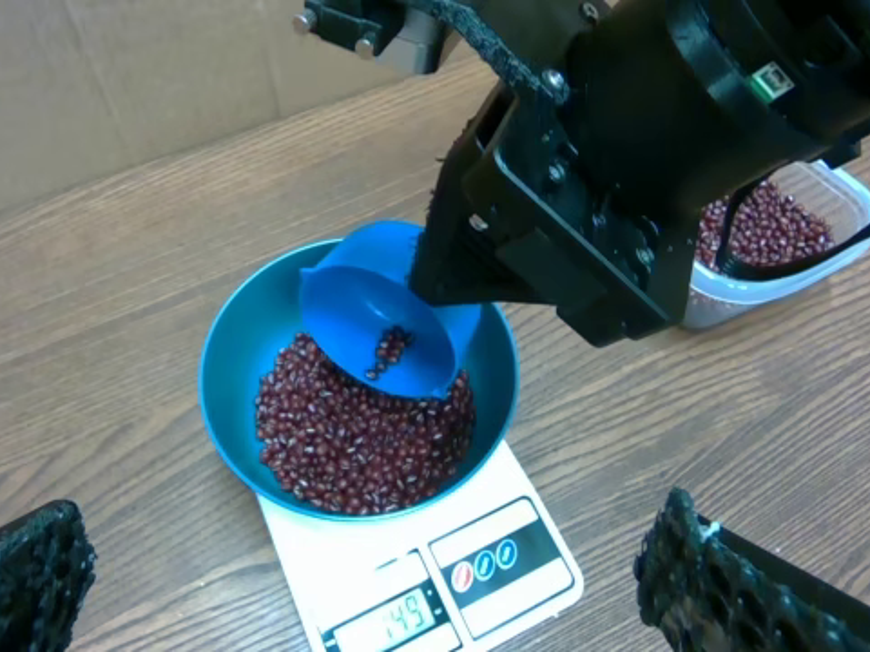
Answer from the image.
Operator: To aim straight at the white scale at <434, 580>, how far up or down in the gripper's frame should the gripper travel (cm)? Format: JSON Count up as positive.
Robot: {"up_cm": -20.0}
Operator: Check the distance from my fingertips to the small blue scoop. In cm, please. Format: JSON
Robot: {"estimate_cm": 20.2}
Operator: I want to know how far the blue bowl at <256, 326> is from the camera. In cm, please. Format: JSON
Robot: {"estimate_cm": 35.6}
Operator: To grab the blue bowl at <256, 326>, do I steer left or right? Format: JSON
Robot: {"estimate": "left"}
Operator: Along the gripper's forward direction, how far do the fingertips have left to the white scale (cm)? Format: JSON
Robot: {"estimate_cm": 16.3}
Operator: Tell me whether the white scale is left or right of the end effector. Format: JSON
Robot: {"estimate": "right"}
